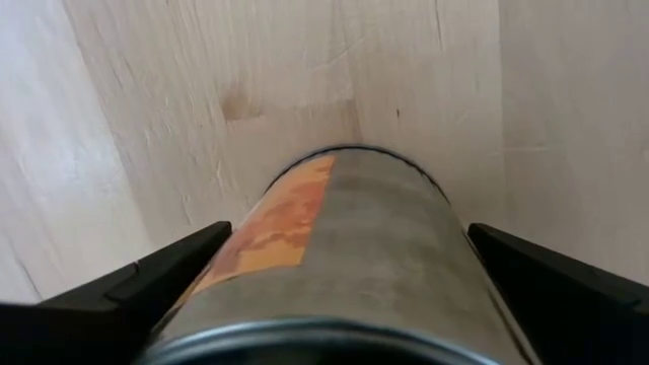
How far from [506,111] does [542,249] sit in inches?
1.86

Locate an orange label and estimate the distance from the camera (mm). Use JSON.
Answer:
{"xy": [278, 223], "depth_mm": 75}

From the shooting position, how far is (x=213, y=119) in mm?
122

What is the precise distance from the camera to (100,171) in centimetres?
13.6

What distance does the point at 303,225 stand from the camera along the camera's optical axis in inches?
2.81

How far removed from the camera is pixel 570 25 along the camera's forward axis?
9.8cm

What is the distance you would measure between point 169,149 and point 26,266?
0.339ft

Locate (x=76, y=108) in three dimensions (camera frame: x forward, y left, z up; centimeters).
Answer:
(12.9, 9.7, 2.8)

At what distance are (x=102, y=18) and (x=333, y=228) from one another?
0.12 m

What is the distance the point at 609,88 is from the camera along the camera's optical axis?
0.335ft

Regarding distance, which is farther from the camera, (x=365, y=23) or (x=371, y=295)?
(x=365, y=23)

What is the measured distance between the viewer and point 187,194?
0.13 metres

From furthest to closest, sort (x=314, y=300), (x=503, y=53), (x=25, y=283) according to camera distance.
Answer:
(x=25, y=283) → (x=503, y=53) → (x=314, y=300)

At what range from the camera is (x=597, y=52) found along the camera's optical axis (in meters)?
0.10

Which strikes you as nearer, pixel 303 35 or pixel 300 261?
pixel 300 261

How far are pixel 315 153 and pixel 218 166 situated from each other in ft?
0.13

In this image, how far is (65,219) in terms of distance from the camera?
14.6 centimetres

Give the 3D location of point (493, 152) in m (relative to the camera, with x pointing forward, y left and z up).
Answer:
(0.112, -0.058, 0.010)
